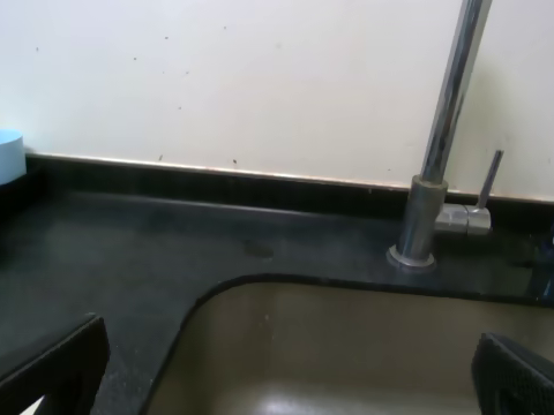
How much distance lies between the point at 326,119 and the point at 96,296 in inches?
12.50

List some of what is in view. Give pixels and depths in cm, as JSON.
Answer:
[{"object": "faucet", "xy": [436, 173], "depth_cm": 37.7}]

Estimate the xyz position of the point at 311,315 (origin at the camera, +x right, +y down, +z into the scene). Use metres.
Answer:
(0.036, 0.113, 0.395)

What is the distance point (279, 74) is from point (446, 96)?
192 mm

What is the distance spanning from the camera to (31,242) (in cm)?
41.8

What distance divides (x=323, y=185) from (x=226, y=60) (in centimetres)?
19.1

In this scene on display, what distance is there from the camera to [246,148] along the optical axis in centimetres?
49.1

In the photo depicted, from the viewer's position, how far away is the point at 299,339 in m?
0.41

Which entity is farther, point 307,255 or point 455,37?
point 307,255

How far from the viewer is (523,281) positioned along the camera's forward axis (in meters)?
0.39

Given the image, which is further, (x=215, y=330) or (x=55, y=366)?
(x=215, y=330)

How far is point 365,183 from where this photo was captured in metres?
0.49

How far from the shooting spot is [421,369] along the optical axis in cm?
41.3

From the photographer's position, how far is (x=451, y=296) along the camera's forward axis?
1.222 ft

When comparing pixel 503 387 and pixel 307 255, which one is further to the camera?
pixel 307 255

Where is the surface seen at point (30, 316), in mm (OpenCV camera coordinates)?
(-207, 92, 323)

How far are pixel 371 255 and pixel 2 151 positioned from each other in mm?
440

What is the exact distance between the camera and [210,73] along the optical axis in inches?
17.98
